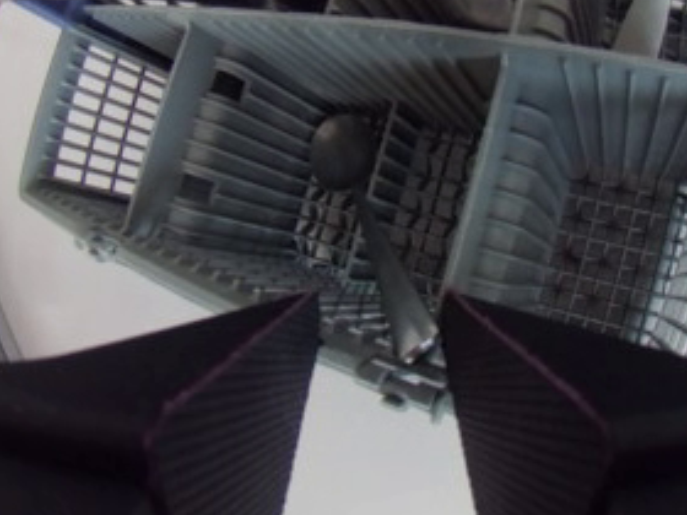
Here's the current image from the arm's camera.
**Question:** How far from the camera would you say the spot at x=190, y=317 is? Use a full sentence.
**Answer:** The distance between the lens and the spot at x=190, y=317 is 29.0 centimetres.

**Question:** how far between the spot at x=160, y=121 and the spot at x=190, y=317
Use a full sentence.
**Answer:** The spot at x=160, y=121 and the spot at x=190, y=317 are 14.6 centimetres apart.

**Question:** Compute the depth of the spot at x=246, y=351 in camera coordinates. Use a full sentence.
**Answer:** From where the picture was taken, the spot at x=246, y=351 is about 7.0 centimetres away.

**Question:** depth check: the spot at x=442, y=494 vs the spot at x=57, y=236, which is farther
Use a full sentence.
**Answer:** Of the spot at x=442, y=494 and the spot at x=57, y=236, the one with the larger depth is the spot at x=57, y=236.

**Question:** How far away does the spot at x=69, y=60 sit from the point where this was shot? Use a full sentence.
**Answer:** The spot at x=69, y=60 appears at a camera distance of 18.8 centimetres.

**Question:** Report the depth value at the spot at x=160, y=121. Use a full sentence.
**Answer:** Looking through the camera, the spot at x=160, y=121 is about 16.6 centimetres away.

**Question:** Distance from the spot at x=69, y=60 to the spot at x=246, y=351? Use a full sentence.
**Answer:** The 3D distance between the spot at x=246, y=351 and the spot at x=69, y=60 comes to 17.4 centimetres.

